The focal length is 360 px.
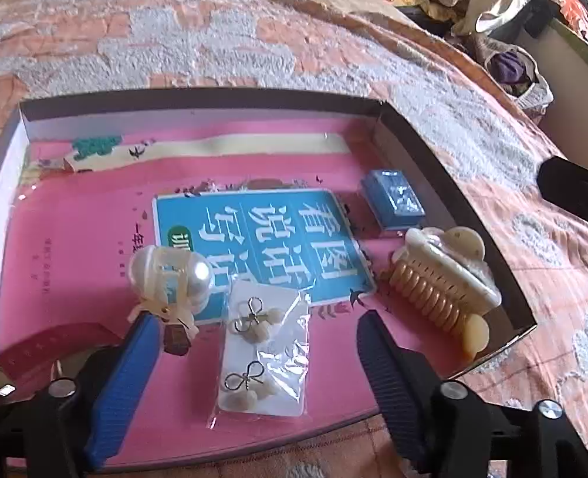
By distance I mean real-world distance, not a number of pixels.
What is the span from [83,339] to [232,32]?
40.8 centimetres

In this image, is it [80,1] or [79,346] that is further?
[80,1]

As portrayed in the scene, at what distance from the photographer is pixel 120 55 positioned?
0.30m

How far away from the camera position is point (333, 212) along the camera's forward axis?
0.788ft

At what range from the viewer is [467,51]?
1.27 m

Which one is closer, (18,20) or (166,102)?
(166,102)

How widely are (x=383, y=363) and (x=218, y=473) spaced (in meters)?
0.10

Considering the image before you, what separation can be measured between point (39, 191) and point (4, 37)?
1.040ft

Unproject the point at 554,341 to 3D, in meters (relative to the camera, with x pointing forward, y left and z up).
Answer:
(0.226, -0.211, -0.082)

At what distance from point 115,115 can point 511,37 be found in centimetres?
192.3

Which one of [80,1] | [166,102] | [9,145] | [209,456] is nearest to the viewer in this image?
[209,456]

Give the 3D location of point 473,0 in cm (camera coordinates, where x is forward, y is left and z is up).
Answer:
(121.1, -84.0, 104.3)

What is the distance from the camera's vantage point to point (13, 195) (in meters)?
0.18

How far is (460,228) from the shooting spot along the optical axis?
218 millimetres

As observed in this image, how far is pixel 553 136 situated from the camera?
1.35 meters

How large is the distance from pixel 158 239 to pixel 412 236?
0.15 meters

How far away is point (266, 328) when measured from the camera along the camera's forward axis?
0.16m

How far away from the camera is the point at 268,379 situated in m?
0.15

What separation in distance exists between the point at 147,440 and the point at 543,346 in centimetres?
26.9

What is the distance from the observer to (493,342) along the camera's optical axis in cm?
20.4

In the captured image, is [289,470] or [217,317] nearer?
[289,470]

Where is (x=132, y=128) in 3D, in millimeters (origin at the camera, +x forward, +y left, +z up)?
(235, 116, 80)

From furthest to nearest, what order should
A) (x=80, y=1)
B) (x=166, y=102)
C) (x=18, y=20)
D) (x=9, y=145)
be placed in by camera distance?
(x=80, y=1) > (x=18, y=20) > (x=166, y=102) > (x=9, y=145)
